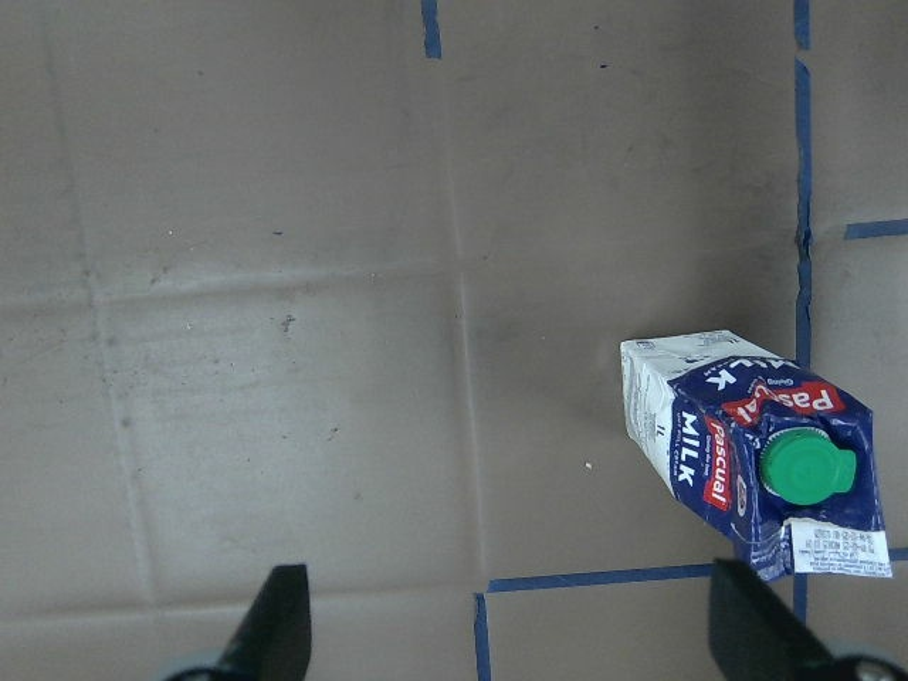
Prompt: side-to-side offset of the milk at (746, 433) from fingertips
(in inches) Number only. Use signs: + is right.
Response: +4.3

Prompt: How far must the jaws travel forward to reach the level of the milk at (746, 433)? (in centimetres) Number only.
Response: 11.9

